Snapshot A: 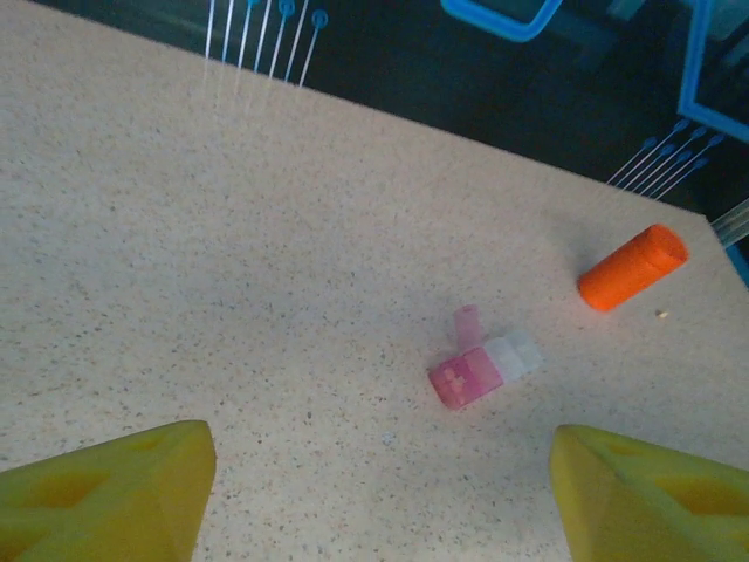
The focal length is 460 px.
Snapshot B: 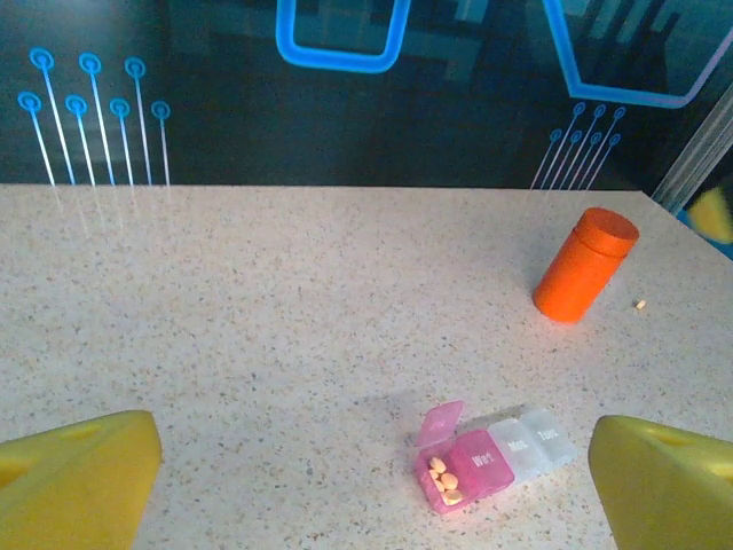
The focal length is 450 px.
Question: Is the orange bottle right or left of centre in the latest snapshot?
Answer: Right.

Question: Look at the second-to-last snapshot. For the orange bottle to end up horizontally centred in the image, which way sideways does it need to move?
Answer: Left.

